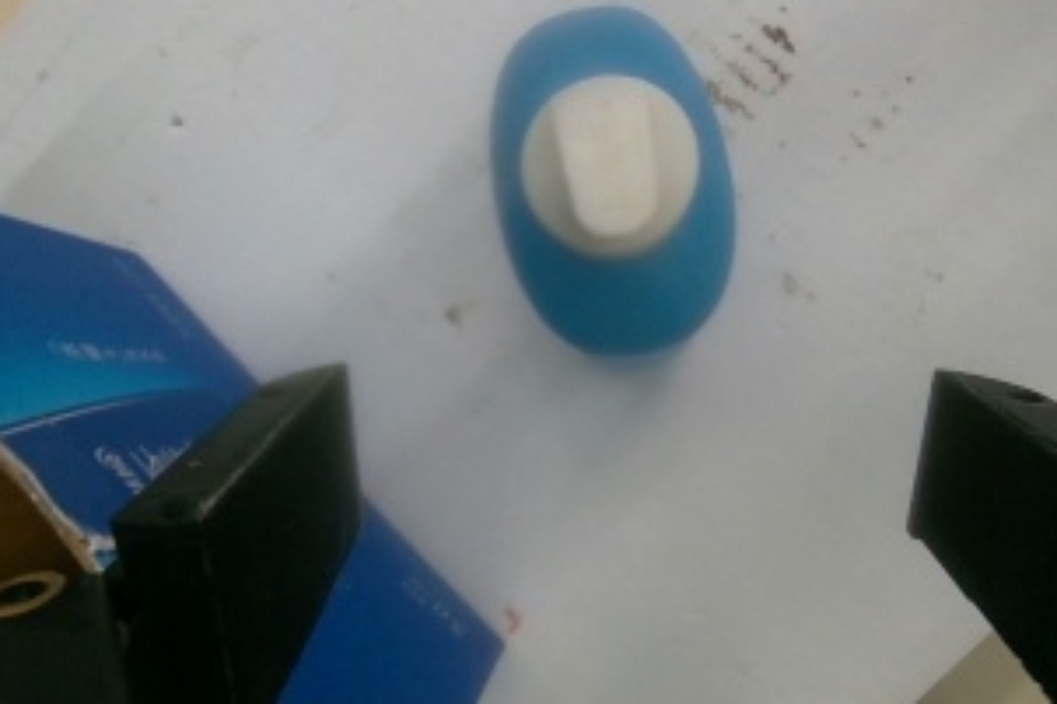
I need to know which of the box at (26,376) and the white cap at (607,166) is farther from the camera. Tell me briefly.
I'd go with the box.
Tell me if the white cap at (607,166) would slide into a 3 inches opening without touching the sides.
yes
